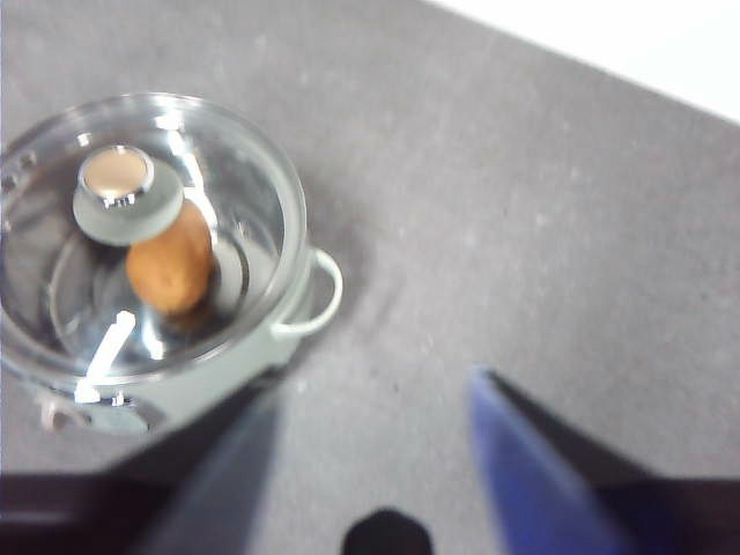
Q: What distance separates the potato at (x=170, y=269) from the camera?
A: 0.403 m
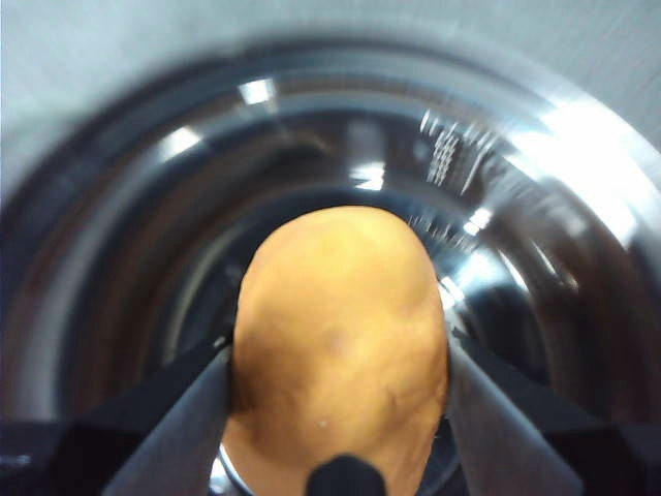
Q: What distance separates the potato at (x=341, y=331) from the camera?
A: 0.097 m
